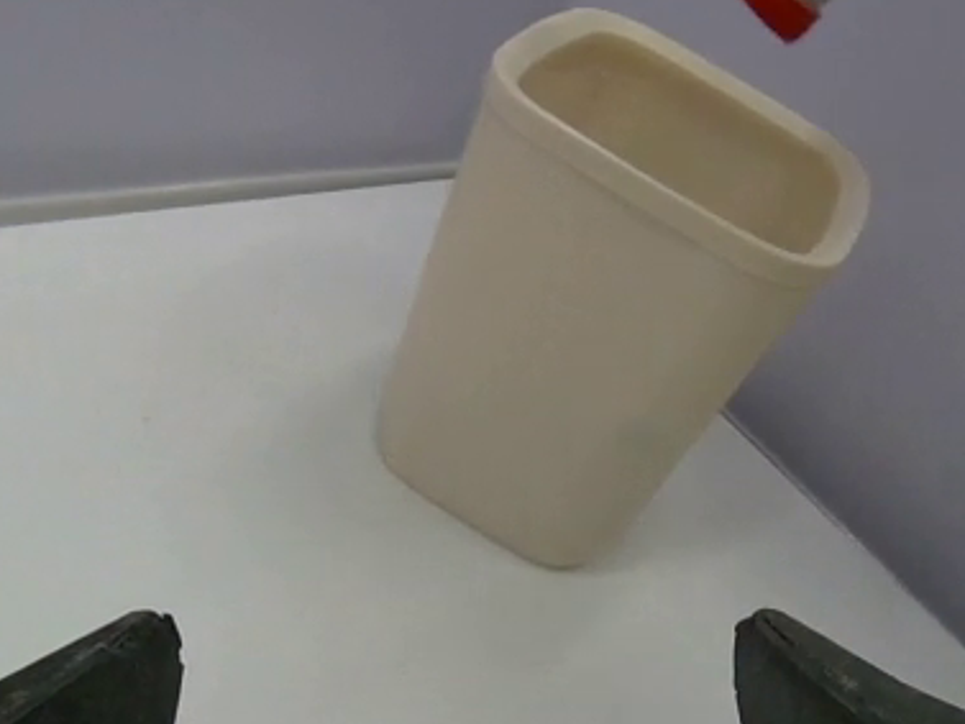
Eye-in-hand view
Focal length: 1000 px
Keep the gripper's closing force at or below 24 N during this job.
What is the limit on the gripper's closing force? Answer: The closing force is limited to 24 N.
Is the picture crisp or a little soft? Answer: The picture is a little soft, without crisp fine detail.
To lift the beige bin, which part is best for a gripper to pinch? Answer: Rim
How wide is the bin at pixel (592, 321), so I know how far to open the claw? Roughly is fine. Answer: About 7 in, judging by the image.
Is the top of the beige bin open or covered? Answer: Open, with no lid
